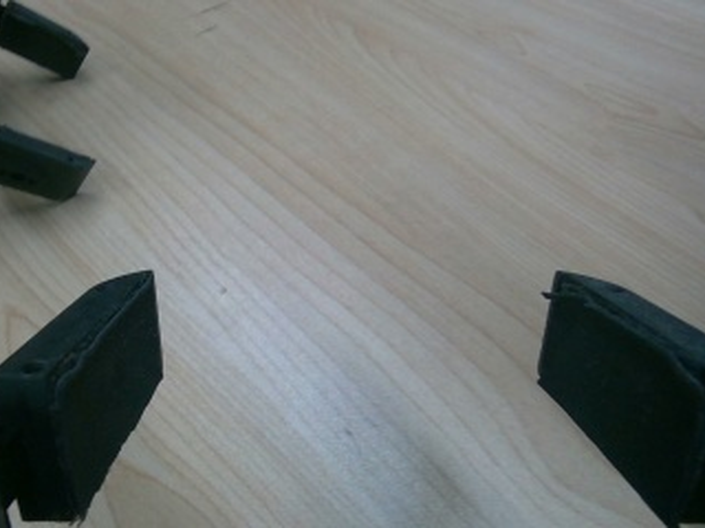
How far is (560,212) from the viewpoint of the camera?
0.208 m

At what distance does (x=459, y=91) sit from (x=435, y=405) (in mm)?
170

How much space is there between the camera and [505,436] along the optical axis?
15.3 cm

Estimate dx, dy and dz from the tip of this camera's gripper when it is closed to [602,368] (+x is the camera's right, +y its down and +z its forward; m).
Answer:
(0.043, 0.011, -0.029)

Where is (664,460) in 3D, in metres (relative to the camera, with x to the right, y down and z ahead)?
(0.044, 0.028, 0.072)

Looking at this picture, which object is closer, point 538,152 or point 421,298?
point 421,298

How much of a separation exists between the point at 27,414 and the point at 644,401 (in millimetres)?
88

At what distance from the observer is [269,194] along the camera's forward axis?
0.689 feet

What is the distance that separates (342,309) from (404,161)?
0.273 feet

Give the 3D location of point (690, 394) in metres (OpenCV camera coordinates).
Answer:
(0.045, 0.018, 0.068)

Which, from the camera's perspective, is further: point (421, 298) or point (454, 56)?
point (454, 56)

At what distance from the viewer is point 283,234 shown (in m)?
0.198

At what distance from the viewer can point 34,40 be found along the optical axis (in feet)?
0.769

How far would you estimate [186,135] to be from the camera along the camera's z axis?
23.0cm

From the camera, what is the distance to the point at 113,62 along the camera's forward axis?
26.4 centimetres

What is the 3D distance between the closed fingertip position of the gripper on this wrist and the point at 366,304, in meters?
0.067

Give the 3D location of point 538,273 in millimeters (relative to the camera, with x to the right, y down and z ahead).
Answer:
(70, 4, 189)

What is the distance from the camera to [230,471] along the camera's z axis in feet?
0.465

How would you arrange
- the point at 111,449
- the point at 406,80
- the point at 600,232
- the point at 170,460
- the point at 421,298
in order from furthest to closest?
the point at 406,80
the point at 600,232
the point at 421,298
the point at 170,460
the point at 111,449

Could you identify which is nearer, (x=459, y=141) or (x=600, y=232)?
(x=600, y=232)

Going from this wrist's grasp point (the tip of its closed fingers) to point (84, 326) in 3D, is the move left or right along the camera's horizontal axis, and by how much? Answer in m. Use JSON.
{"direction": "left", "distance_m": 0.040}

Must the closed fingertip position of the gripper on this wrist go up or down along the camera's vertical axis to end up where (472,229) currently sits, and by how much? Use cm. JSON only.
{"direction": "up", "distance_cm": 2.1}

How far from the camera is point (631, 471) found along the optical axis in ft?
0.259

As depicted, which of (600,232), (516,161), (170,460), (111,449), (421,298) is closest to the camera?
(111,449)

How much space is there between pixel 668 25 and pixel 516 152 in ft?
0.512

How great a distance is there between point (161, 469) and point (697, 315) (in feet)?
0.626

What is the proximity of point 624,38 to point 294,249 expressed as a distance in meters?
0.238
